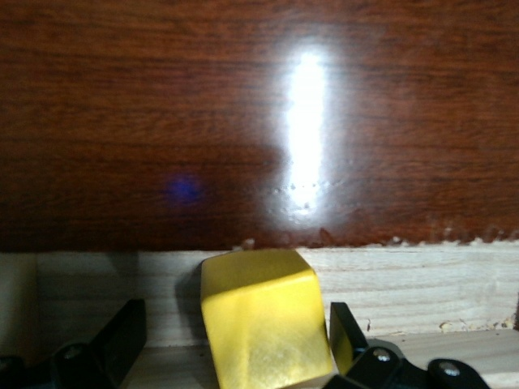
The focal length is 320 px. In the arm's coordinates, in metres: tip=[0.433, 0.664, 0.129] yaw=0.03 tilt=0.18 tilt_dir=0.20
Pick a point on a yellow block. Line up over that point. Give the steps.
Yellow block: at (262, 301)
Spot straight below the gripper: (240, 309)
Error right in the picture: about 0.004 m
Error up in the picture: about 0.021 m
Picture right, in the arm's axes = (cos(yaw), sin(yaw)) = (cos(0.03), sin(0.03)) = (1.000, 0.030)
Picture up, in the arm's axes = (-sin(yaw), cos(yaw)) = (-0.030, 1.000)
Move = error right * picture right + error up * picture up = 0.004 * (1.000, 0.030) + 0.021 * (-0.030, 1.000) = (0.003, 0.021) m
Target = tip + move = (0.433, 0.664) + (0.003, 0.021) = (0.436, 0.685) m
Distance to move = sqrt(0.003^2 + 0.021^2) = 0.021 m
Lined up already (within 0.02 m)? 0.021 >= 0.02, so no
